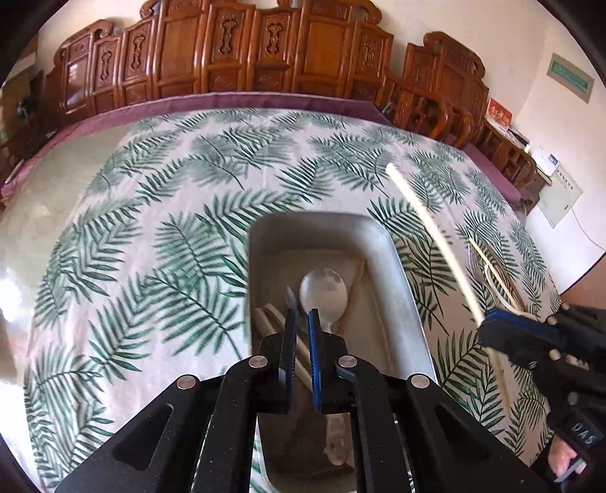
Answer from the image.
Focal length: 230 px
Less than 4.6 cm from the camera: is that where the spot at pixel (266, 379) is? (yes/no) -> no
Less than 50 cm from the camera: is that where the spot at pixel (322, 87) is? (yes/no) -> no
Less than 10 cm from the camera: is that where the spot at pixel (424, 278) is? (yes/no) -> no
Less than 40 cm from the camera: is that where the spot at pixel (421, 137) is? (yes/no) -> no
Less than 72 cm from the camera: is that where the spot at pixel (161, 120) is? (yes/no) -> yes
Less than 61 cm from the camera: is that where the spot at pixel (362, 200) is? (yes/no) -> yes
